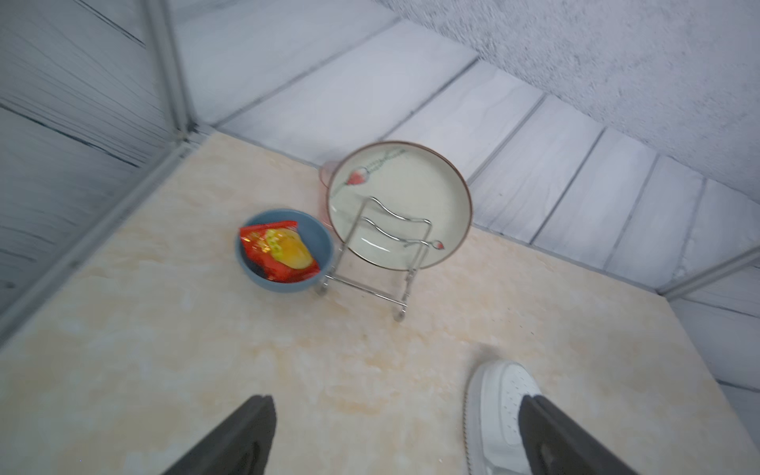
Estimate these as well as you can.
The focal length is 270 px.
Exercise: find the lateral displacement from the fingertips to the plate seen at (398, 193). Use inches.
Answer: 0.4 in to the right
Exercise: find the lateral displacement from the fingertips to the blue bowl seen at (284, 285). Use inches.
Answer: 4.8 in to the left
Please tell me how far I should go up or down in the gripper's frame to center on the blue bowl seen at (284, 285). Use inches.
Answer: 3.4 in down
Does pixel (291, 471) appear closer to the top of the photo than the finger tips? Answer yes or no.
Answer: No
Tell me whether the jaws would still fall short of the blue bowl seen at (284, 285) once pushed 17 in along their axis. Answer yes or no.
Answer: No
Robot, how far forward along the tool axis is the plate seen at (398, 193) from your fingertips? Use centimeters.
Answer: ~22.8 cm
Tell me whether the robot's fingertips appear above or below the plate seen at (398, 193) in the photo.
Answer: Below
